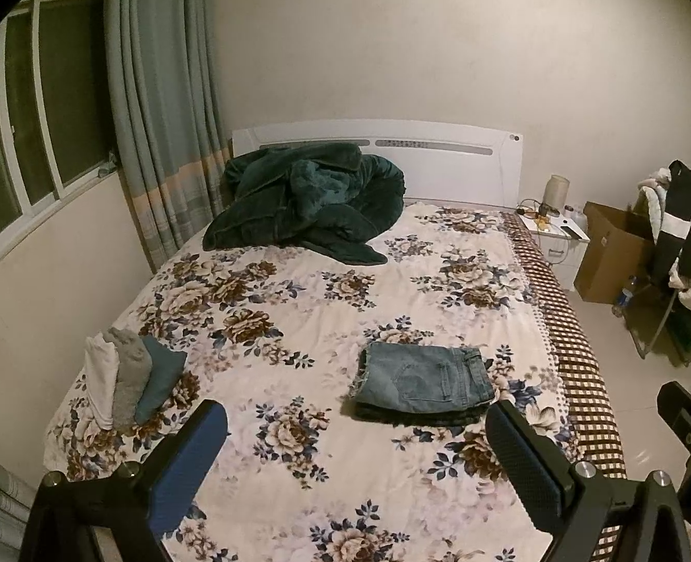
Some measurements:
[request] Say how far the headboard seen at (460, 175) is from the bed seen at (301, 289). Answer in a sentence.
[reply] That's roughly 1.33 m.
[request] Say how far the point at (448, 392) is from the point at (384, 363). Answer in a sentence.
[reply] That's roughly 0.19 m.
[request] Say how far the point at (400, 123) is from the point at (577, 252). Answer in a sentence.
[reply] That's roughly 1.41 m.
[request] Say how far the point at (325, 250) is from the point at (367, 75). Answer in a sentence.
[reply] That's roughly 1.21 m.
